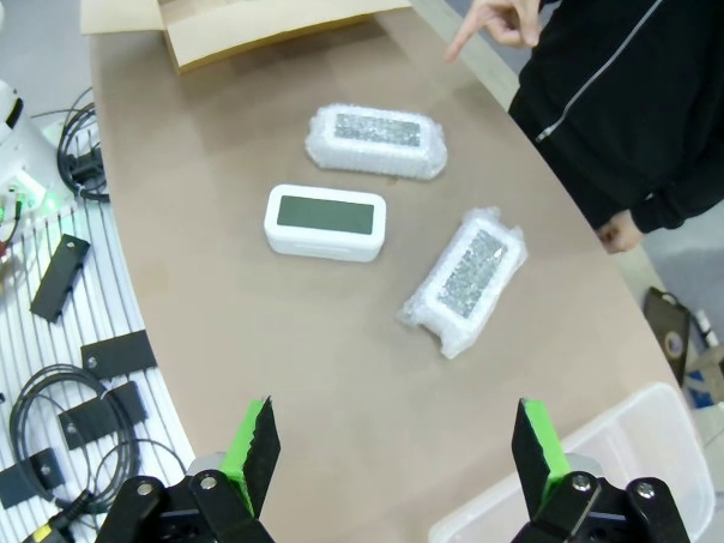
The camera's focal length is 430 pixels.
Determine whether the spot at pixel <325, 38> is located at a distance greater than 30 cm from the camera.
Yes
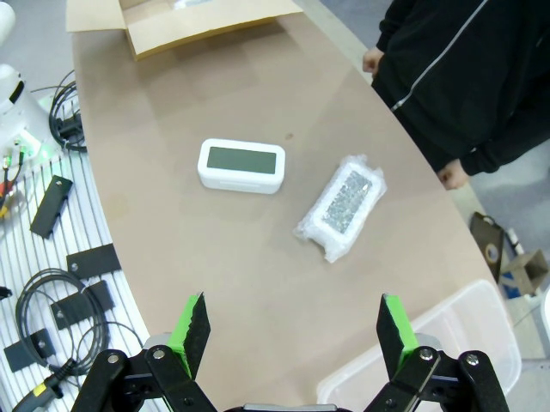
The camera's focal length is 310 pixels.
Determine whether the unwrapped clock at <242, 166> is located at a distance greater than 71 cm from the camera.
No
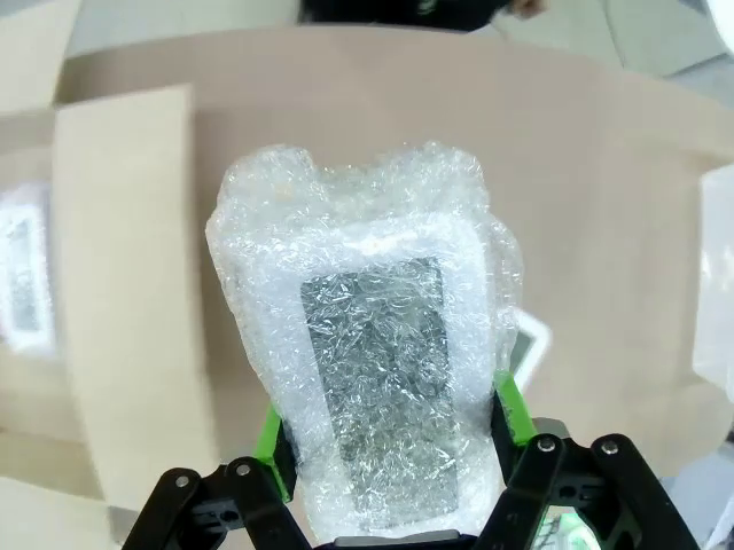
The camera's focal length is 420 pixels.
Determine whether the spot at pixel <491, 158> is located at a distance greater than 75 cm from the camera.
No
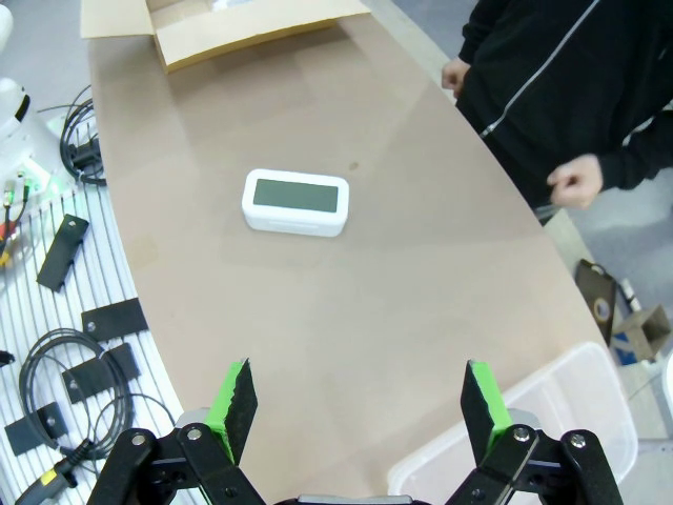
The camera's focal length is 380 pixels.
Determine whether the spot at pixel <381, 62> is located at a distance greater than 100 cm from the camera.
No
